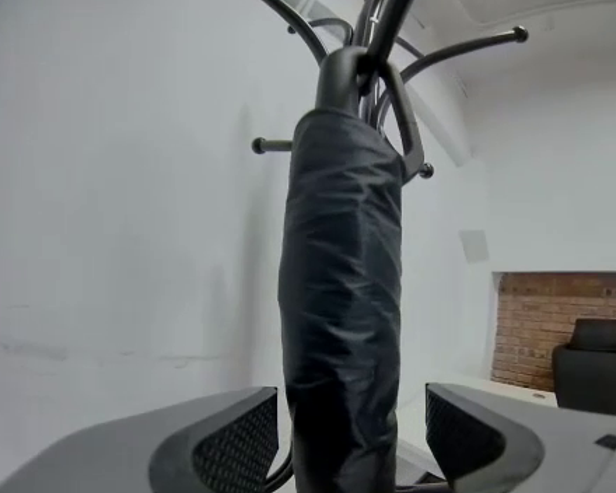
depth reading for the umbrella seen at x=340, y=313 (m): 0.095
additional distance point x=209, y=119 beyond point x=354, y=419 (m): 0.349
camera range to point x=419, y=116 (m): 0.996
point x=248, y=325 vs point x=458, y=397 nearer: point x=458, y=397
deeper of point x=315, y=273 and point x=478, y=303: point x=478, y=303
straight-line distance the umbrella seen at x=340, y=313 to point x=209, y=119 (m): 0.514
